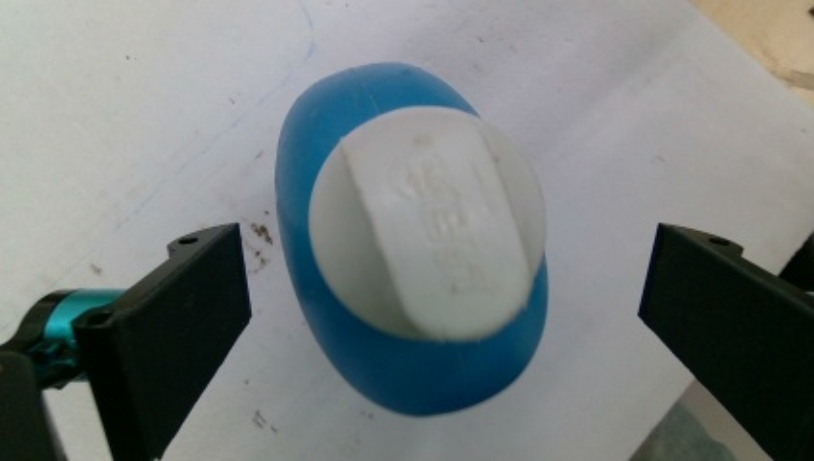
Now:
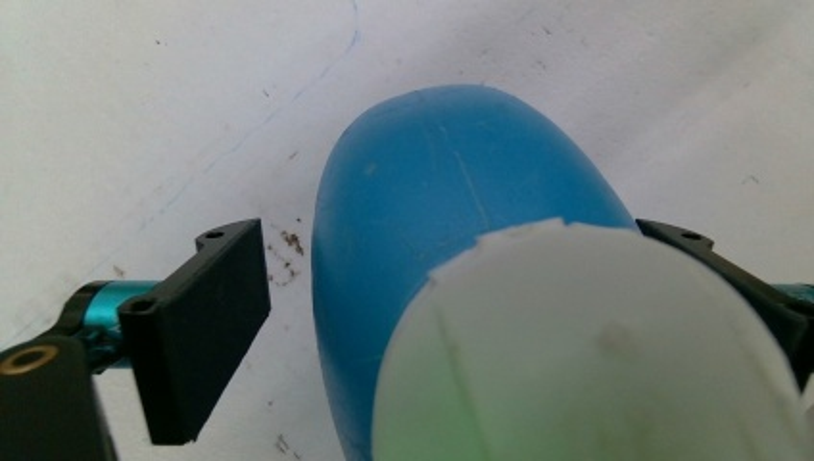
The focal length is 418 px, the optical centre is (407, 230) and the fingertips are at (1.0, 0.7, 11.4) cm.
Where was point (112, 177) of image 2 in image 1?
[87, 182]
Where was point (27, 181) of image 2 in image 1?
[0, 189]
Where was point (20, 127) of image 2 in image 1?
out of view
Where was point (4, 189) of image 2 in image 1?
out of view
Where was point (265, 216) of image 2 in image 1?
[237, 211]
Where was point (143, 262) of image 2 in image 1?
[119, 259]
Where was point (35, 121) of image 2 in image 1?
[7, 133]
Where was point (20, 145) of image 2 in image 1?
out of view
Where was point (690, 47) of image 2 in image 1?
[601, 50]
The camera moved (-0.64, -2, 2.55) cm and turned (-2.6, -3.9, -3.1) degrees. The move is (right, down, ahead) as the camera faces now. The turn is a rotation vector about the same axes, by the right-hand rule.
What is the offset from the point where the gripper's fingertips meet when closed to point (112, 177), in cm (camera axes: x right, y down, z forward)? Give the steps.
Same point in image 1: (87, 182)
Lens distortion: small
Without the rotation = (87, 182) rotated by (2.6, 3.9, 3.1) degrees = (131, 150)
Shift in y = 150 - 177 = -27 px
Pixels from centre = 150 - 230 = -80 px
Depth = (focal length × move down - pixels from centre × move ahead) / shift = (418 × (-2) - (-80) × 2.55) / (-27) = (-836 - (-204)) / (-27) = -632 / (-27) = 23.4 cm
Right of the camera ≈ -16.7 cm
Down from the camera ≈ -3.0 cm
From the fingertips = (right, down, depth) - fingertips = (-16.7, -3.0, 23.4) - (1.0, 0.7, 11.4) = (-17.7, -3.7, 12.0) cm
Between the fingers? no
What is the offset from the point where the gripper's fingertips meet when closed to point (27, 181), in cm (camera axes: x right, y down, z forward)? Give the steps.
Same point in image 1: (0, 189)
Lens distortion: small
Without the rotation = (0, 189) rotated by (2.6, 3.9, 3.1) degrees = (53, 153)
Shift in y = 153 - 181 = -28 px
Pixels from centre = 153 - 230 = -77 px
Depth = (focal length × move down - pixels from centre × move ahead) / shift = (418 × (-2) - (-77) × 2.55) / (-28) = (-836 - (-196.35)) / (-28) = -639.65 / (-28) = 22.8 cm
Right of the camera ≈ -20.9 cm
Down from the camera ≈ -2.7 cm
From the fingertips = (right, down, depth) - fingertips = (-20.9, -2.7, 22.8) - (1.0, 0.7, 11.4) = (-21.9, -3.4, 11.4) cm
Between the fingers? no
